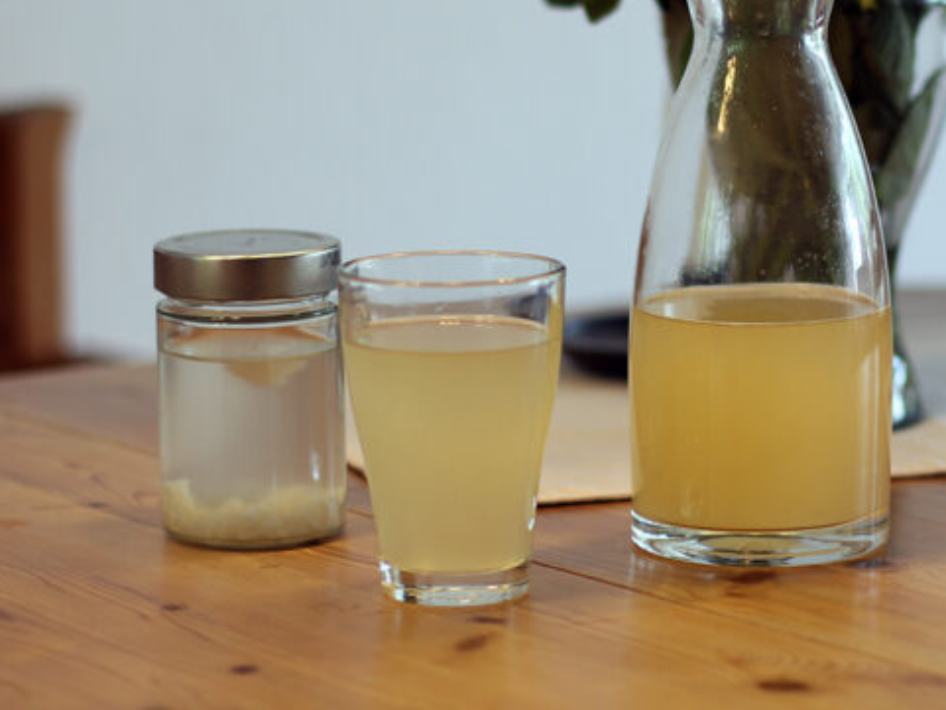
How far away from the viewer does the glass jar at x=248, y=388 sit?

38.7 inches

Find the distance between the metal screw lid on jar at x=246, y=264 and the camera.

38.4 inches

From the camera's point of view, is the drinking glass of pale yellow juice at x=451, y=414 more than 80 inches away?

no

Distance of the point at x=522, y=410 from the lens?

36.3 inches

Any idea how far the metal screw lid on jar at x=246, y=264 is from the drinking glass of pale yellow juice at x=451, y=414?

4.3 inches

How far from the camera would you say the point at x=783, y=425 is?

38.1 inches

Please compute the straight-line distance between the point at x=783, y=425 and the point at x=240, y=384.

7.6 inches

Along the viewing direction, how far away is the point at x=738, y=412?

38.1 inches

